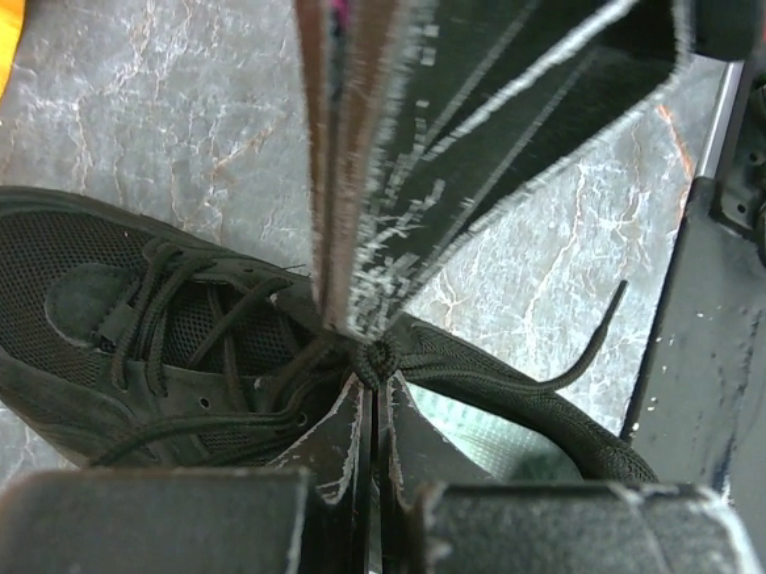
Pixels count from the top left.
How close are the fingertips to the knot, distance-wise? Give it in centimetres.
Answer: 0.7
